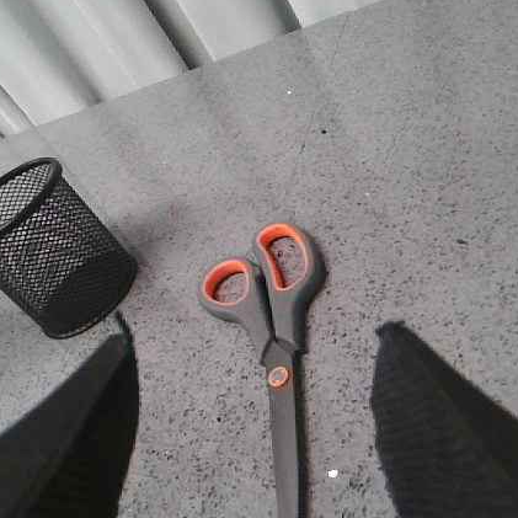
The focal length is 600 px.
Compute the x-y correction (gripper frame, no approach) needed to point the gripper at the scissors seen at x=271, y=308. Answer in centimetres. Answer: 0.8cm to the right, 10.0cm down
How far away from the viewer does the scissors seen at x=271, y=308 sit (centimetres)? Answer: About 33.8cm
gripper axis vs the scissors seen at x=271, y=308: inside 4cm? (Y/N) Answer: N
